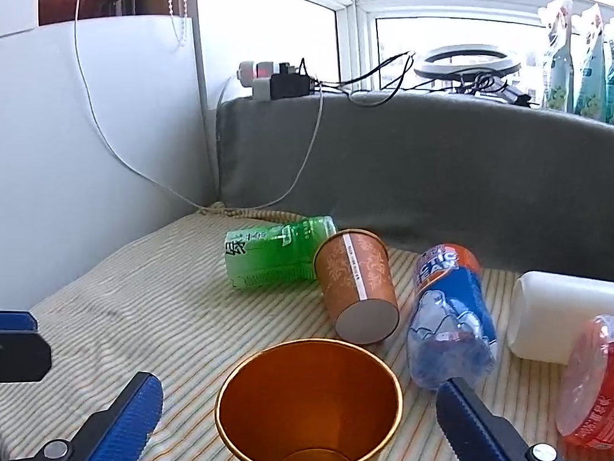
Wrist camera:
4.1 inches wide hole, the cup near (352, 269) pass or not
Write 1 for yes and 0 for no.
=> 1
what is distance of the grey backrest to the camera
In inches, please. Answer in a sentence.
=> It's about 13.6 inches away.
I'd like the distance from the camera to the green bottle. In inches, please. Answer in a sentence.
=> That's 14.2 inches.
